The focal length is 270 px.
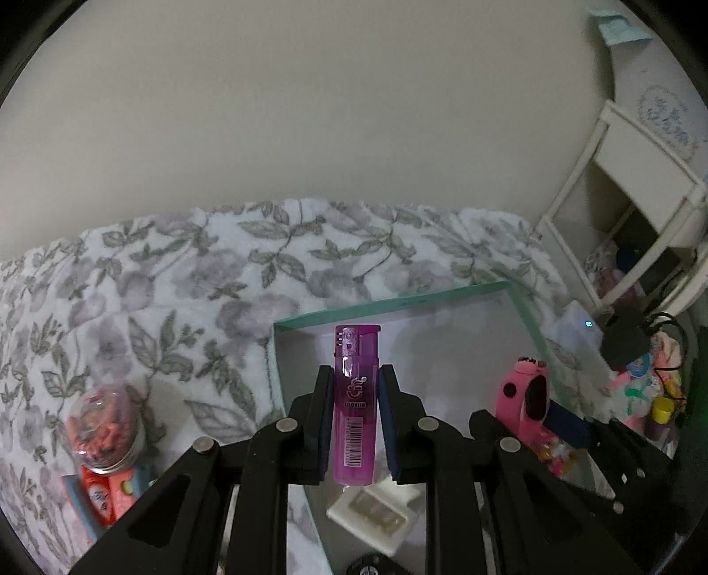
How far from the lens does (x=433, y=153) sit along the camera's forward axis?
0.29 m

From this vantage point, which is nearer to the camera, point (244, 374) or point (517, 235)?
point (244, 374)

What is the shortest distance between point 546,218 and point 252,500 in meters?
0.55

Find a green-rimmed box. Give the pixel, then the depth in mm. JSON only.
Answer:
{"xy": [390, 305], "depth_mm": 212}

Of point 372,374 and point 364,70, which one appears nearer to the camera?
point 372,374

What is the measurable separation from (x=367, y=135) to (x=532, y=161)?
0.852 feet

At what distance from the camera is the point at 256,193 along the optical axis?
295 millimetres

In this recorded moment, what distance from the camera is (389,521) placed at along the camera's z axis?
0.12 metres

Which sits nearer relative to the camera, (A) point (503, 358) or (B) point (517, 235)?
(A) point (503, 358)

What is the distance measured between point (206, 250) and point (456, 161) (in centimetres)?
31.7

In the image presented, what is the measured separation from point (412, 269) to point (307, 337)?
0.13m

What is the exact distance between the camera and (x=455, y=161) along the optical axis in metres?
0.30

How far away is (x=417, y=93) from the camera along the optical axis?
223mm

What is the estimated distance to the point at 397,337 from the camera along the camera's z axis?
0.22 meters

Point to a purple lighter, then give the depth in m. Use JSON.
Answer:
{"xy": [355, 407], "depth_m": 0.111}

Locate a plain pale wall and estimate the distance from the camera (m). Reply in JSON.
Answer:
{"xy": [310, 111], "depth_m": 0.229}

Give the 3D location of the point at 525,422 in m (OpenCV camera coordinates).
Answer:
(0.093, 0.064, 0.115)

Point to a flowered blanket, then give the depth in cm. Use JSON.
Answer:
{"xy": [177, 283], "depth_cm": 21.9}

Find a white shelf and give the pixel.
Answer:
(637, 186)

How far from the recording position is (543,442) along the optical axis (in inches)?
5.18

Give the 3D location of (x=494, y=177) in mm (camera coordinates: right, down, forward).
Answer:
(205, -184, 324)

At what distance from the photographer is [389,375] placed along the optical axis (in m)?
0.11
